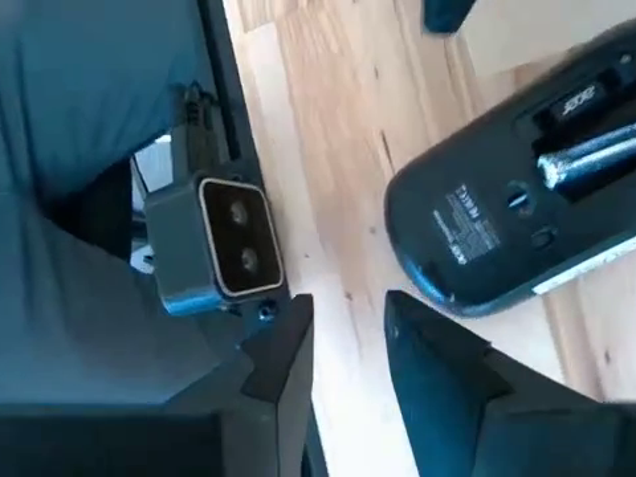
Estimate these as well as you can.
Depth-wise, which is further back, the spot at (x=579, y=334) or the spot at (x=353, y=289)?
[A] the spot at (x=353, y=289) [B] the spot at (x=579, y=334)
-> [A] the spot at (x=353, y=289)
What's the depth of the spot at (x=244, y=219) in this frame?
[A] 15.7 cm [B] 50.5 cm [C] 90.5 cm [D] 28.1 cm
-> [A] 15.7 cm
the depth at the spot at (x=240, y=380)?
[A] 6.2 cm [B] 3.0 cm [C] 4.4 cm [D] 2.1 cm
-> [A] 6.2 cm
